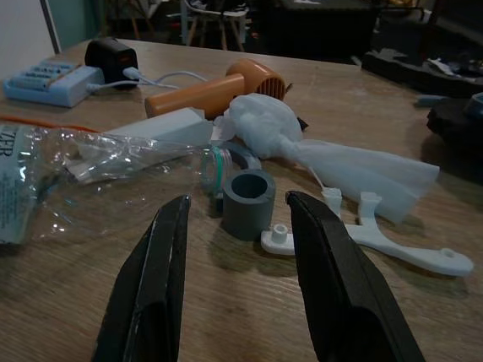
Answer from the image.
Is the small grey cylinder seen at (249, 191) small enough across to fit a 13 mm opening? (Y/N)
N
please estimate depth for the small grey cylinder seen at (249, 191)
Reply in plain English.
It's about 200 mm away.
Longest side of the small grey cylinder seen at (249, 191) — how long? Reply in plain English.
That's around 39 mm.
